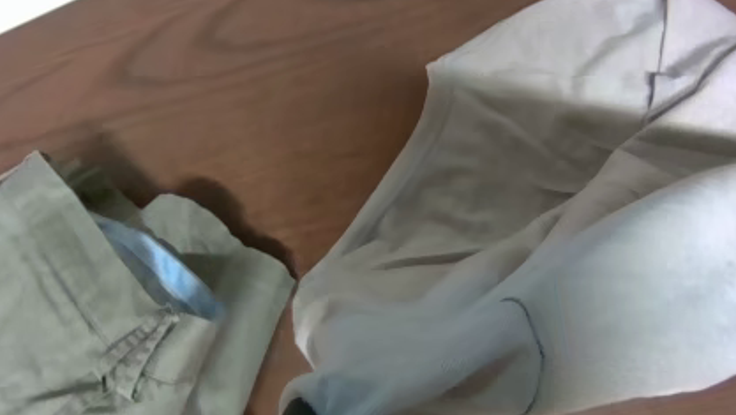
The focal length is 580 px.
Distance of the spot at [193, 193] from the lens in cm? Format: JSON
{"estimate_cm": 44.9}
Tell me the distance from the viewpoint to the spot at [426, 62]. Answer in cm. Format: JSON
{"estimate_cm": 44.2}
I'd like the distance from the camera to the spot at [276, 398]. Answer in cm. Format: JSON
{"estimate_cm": 39.1}
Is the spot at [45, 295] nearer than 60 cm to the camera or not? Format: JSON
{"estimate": true}
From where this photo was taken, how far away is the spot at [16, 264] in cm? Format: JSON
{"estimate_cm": 34.3}
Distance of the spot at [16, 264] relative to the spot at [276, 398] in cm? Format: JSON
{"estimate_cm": 19.0}
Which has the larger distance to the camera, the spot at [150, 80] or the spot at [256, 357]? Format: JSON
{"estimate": "spot at [150, 80]"}
